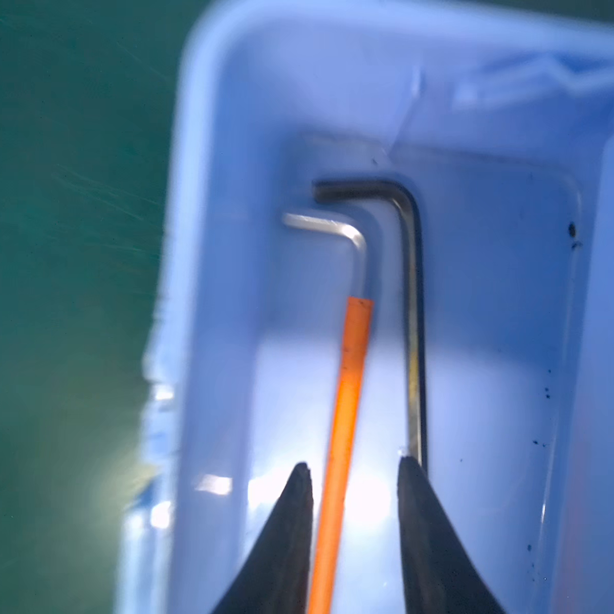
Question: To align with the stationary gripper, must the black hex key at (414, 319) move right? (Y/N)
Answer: N

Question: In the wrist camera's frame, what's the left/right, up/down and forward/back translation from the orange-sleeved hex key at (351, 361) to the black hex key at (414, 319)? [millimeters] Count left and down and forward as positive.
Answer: [-28, -17, 5]

